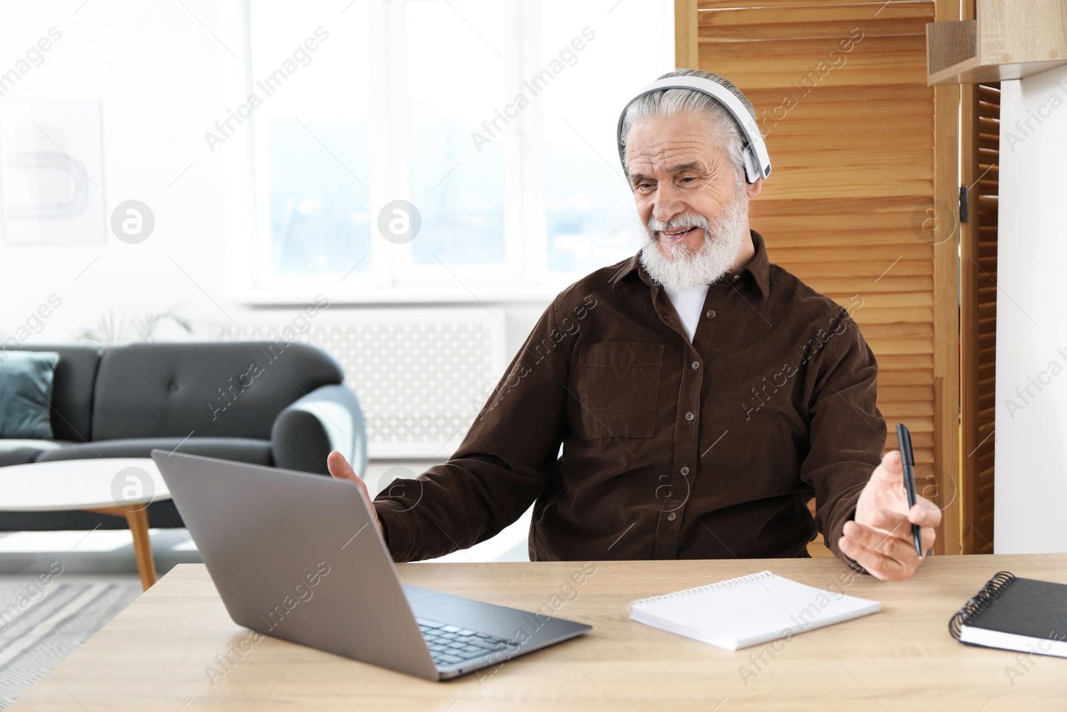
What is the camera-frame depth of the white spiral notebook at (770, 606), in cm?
96.8
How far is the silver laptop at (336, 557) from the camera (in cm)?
85.4
